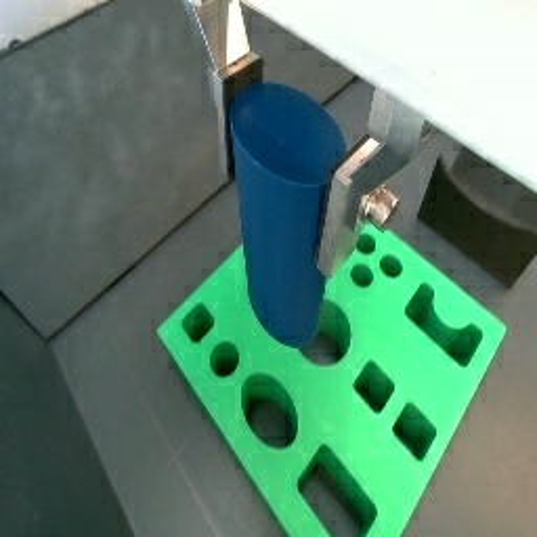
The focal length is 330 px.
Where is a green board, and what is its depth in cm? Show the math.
Location: (370, 424)
Edge pixels: (245, 468), (431, 266)
Apparent size = sqrt((431 - 245)**2 + (468 - 266)**2) = 275 px
Physical size ~ 23.0 cm
Distance from the camera = focal length * physical size / apparent size = 330 * 23.0 / 275 = 27.6 cm
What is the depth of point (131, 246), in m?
0.406
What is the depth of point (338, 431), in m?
0.264
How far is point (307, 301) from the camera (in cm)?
17.2
